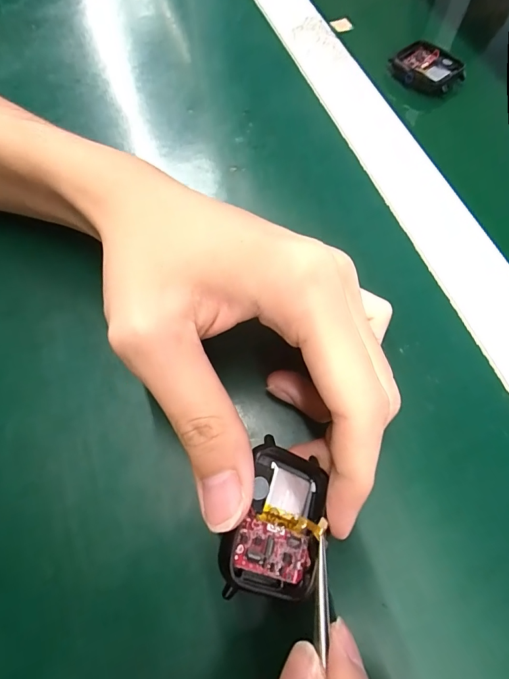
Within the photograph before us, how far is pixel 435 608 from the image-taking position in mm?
140

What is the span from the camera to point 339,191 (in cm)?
22.7

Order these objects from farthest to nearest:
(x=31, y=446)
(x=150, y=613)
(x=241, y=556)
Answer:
(x=31, y=446)
(x=150, y=613)
(x=241, y=556)

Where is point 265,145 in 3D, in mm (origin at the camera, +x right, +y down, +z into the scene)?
(7, -123, 243)

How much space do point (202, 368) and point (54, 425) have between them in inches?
3.54

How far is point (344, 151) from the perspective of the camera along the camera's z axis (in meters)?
0.238

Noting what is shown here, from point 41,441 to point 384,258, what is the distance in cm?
18.9

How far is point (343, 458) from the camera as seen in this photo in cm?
12.5

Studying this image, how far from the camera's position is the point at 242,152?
0.241 meters

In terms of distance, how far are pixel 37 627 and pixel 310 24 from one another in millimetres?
397

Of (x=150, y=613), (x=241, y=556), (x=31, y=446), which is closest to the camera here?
(x=241, y=556)

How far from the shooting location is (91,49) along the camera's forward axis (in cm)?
28.6

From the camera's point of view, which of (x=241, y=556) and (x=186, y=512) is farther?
(x=186, y=512)

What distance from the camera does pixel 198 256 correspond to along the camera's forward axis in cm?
12.7

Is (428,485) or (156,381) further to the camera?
(428,485)

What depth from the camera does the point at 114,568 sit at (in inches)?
5.84

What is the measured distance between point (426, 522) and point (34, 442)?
168mm

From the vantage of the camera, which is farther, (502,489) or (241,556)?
(502,489)

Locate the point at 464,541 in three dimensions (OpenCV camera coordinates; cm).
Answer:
(8.3, 7.9, 15.0)

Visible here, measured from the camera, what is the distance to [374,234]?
0.211m

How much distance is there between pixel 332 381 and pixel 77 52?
0.320 meters

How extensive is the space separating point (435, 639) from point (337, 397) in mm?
98

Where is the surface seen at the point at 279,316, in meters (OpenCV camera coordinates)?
(0.008, -0.007, 0.118)
